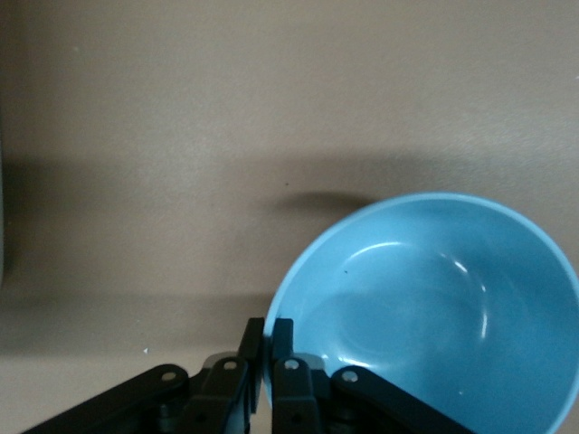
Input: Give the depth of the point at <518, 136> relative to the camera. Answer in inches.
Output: Roughly 7.2 inches.
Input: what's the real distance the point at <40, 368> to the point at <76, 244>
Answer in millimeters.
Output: 76 millimeters or so.
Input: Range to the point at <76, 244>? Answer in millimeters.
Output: Depth: 186 millimeters.
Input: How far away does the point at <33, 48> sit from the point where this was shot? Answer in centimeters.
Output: Around 17.1 centimeters.
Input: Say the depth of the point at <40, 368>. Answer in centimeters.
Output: It's roughly 19.6 centimeters from the lens.
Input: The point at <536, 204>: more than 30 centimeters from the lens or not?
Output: no
